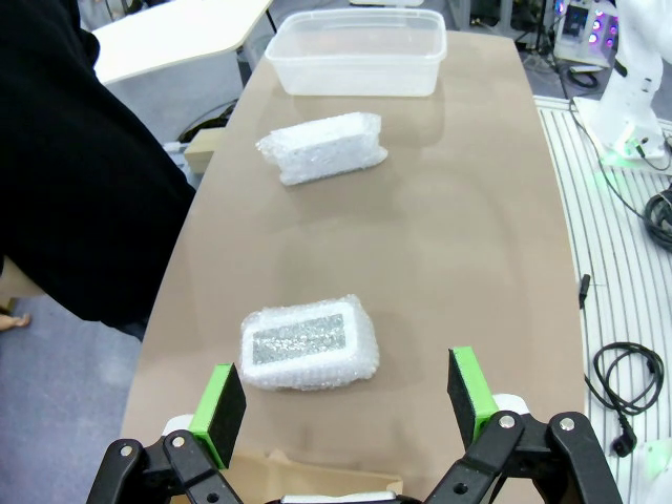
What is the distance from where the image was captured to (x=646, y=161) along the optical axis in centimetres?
63.3

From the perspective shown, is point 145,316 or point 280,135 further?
point 145,316

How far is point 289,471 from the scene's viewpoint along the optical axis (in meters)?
0.392

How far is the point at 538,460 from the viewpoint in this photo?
9.3 centimetres

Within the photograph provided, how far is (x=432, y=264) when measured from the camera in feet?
1.635

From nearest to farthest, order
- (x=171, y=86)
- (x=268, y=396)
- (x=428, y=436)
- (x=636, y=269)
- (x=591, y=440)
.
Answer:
1. (x=591, y=440)
2. (x=428, y=436)
3. (x=268, y=396)
4. (x=636, y=269)
5. (x=171, y=86)

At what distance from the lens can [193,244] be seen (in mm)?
566

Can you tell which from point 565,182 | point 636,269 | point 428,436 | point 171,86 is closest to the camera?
point 428,436

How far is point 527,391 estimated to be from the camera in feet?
1.310

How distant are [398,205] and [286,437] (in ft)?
1.157

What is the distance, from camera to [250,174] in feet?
2.033

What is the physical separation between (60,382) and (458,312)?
6.385 ft

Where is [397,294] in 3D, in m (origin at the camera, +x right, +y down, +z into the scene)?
(0.074, 0.046, 0.484)

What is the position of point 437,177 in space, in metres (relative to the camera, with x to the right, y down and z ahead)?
(0.150, -0.124, 0.567)

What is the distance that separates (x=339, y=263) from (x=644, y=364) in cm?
55.9

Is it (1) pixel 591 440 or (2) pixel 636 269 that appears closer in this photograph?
(1) pixel 591 440

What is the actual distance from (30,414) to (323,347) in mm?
2044

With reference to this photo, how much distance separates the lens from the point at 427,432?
1.299ft

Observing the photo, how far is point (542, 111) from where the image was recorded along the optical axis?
79.8 centimetres

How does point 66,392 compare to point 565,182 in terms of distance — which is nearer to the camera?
point 565,182

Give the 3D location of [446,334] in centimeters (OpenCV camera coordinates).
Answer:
(13.1, 9.3, 45.0)

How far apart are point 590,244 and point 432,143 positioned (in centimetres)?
36.3

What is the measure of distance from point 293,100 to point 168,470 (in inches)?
28.12
